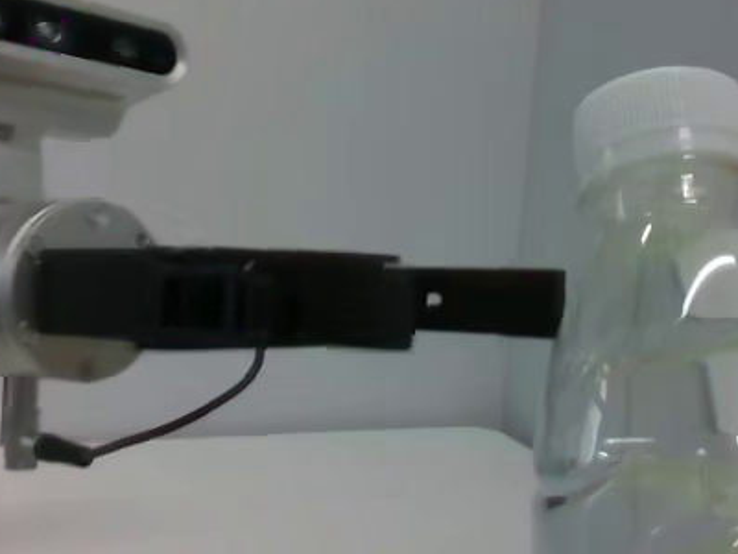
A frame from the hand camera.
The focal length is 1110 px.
What's the z-distance of pixel 253,21 from the camera?

Roughly 80.9 cm.

Find out if pixel 89,37 is farther than 52 cm from the camera

No.

depth from camera for pixel 486,161

Roughly 90.3 cm.

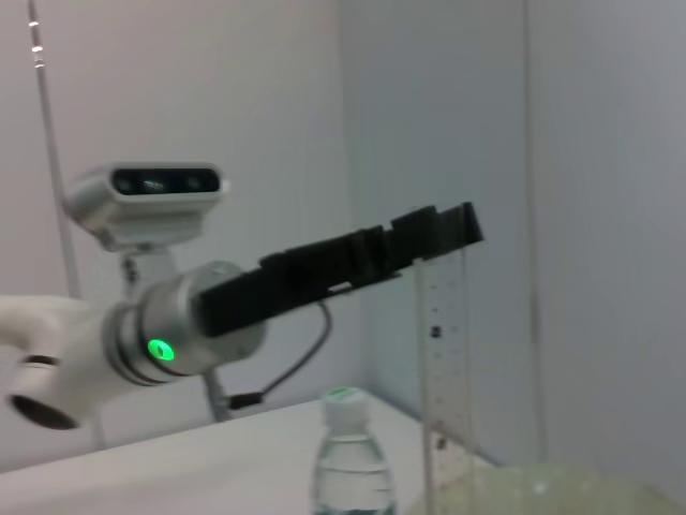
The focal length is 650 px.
What's the z-distance of pixel 579,224 from the camera?

Roughly 56.3 cm.

Find out if pixel 303,115 is farther than 45 cm from the camera

Yes.

depth from camera for pixel 338,226

Roughly 95.5 cm.

